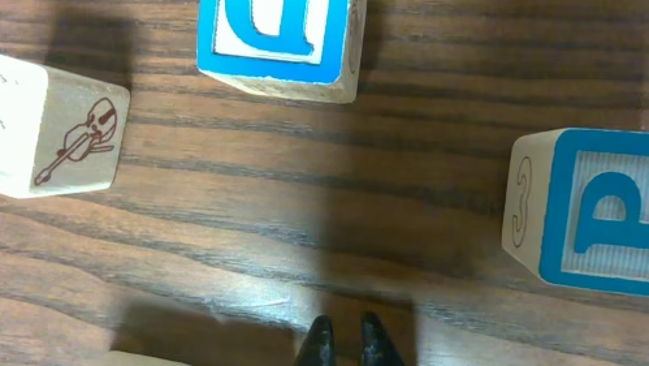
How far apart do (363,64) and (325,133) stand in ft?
0.07

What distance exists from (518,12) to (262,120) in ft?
0.23

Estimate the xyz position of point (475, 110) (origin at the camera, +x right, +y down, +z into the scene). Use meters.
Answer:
(0.038, -0.018, 0.107)

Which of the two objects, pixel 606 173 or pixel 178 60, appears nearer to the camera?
pixel 606 173

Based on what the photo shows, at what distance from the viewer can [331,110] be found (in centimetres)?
11.3

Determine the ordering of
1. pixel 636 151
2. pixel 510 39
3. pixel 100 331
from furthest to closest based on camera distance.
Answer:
pixel 100 331 → pixel 510 39 → pixel 636 151

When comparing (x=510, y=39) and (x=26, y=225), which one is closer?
(x=510, y=39)

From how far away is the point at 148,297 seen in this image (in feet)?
0.41

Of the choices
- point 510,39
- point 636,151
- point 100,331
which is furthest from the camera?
point 100,331

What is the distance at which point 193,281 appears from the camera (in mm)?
122

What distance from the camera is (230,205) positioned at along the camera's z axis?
11.9 centimetres

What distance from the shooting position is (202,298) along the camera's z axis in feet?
0.40

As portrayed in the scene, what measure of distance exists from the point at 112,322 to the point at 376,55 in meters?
0.11

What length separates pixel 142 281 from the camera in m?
0.12

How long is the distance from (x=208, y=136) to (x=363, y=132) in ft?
0.14

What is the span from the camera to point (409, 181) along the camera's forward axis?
0.362 ft

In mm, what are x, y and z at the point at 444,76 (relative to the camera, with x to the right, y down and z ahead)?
(30, -27, 108)

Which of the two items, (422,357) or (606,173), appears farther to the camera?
(422,357)

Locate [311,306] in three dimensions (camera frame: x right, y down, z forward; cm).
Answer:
(-0.4, 3.4, 11.6)

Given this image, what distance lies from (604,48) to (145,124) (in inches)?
4.80

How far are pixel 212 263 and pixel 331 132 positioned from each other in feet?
0.17

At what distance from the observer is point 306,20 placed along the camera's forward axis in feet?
0.27

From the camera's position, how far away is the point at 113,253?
0.413ft
